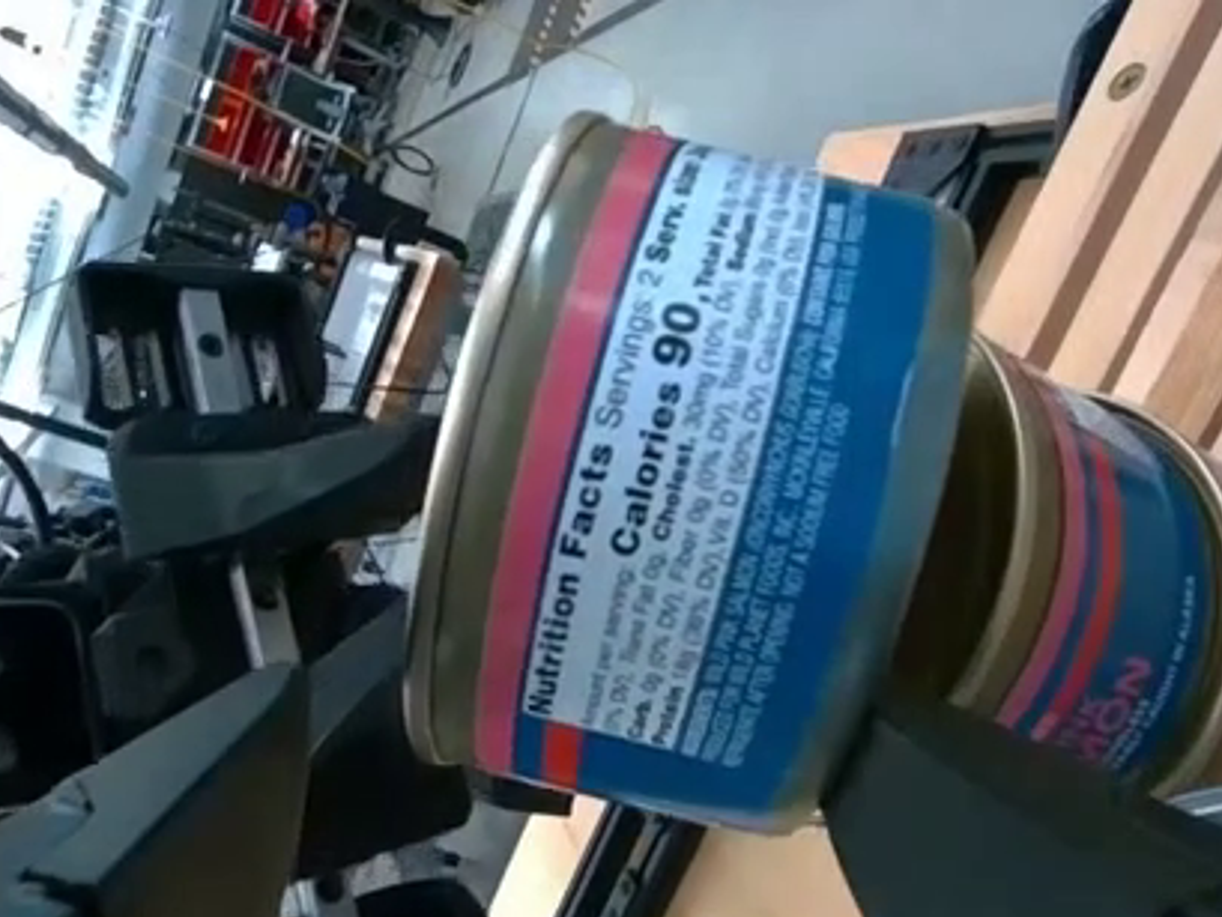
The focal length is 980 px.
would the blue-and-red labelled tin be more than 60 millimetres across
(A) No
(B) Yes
A
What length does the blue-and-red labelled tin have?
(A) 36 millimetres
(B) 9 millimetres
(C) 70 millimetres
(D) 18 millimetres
C
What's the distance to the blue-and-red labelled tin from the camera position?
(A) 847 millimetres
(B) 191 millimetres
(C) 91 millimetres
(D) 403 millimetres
C
